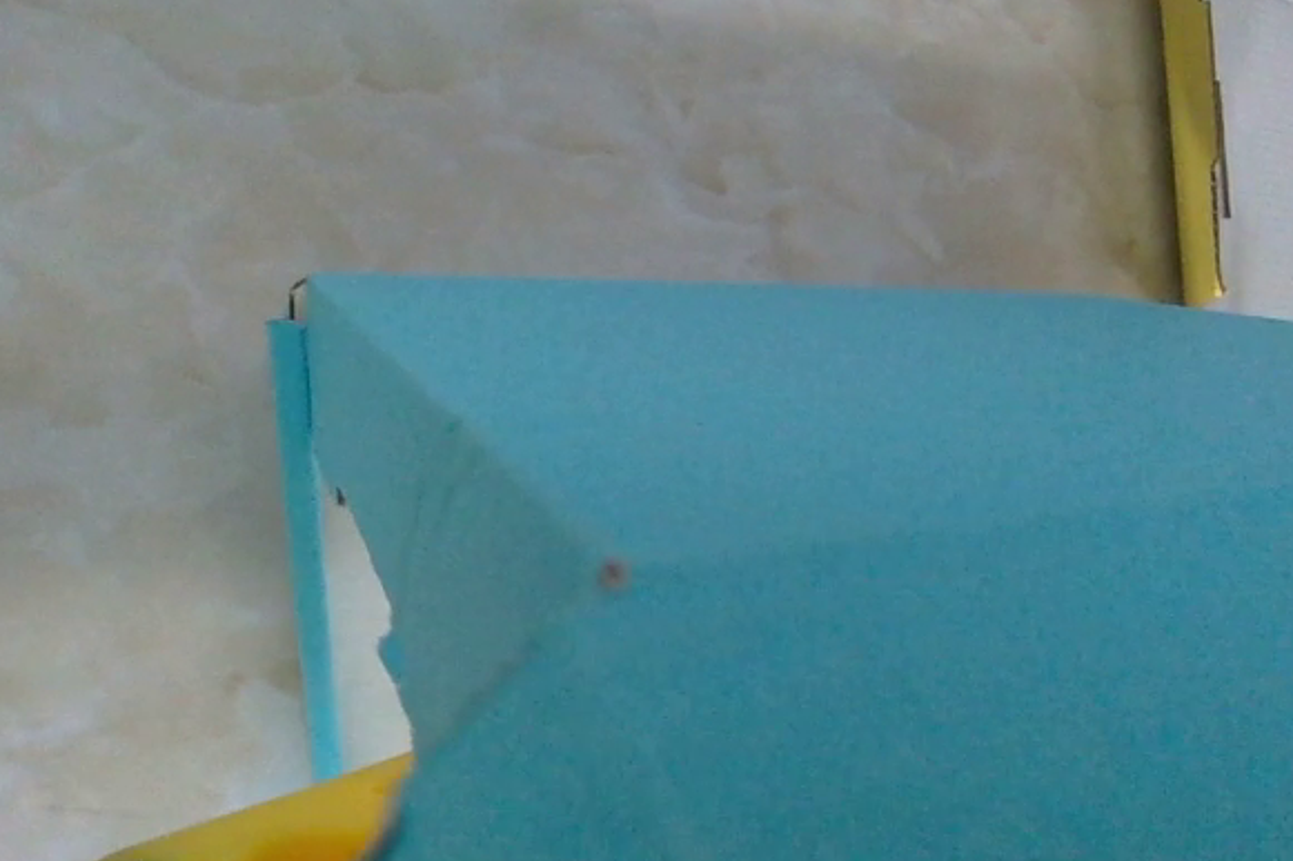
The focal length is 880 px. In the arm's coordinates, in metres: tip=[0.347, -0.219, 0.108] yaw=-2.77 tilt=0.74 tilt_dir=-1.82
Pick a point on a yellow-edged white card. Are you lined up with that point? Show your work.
Yellow-edged white card: pixel (1291, 127)
Going straight down, the gripper lands at: (440, 686)
Error right in the picture ≈ 0.311 m
Error up in the picture ≈ 0.191 m
Picture right, in the arm's axes = (cos(yaw), sin(yaw)) = (cos(-2.77), sin(-2.77)) = (-0.932, -0.363)
Picture up, in the arm's axes = (-sin(yaw), cos(yaw)) = (0.363, -0.932)
Move = error right × picture right + error up × picture up = 0.311 × (-0.932, -0.363) + 0.191 × (0.363, -0.932) = (-0.221, -0.291) m
New position = tip + move = (0.347, -0.219) + (-0.221, -0.291) = (0.126, -0.510) m
Distance to move = √((-0.221)² + (-0.291)²) = 0.365 m
Lined up (within 0.02 m)? 0.365 ≥ 0.02, so no
